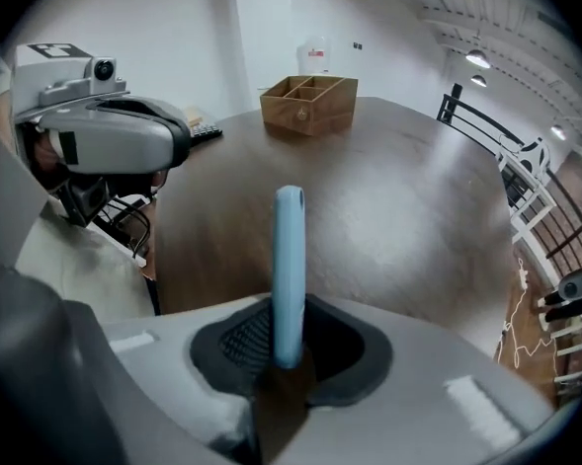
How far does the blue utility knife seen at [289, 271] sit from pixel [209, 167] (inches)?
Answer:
9.8 inches.
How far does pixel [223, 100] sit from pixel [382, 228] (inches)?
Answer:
71.8 inches.
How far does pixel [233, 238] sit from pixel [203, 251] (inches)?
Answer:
1.4 inches.
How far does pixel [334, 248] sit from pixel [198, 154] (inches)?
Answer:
13.2 inches.
